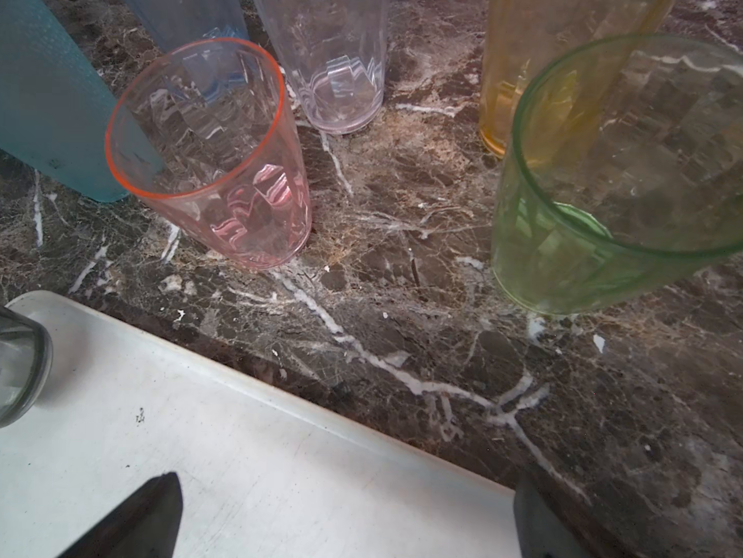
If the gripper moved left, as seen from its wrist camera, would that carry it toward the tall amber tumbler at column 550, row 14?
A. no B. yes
A.

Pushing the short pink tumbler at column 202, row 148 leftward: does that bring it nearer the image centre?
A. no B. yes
A.

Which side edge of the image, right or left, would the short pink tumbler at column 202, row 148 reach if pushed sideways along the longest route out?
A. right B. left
A.

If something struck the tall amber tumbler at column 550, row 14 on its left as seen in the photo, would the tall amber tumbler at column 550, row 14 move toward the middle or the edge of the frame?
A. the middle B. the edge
B.

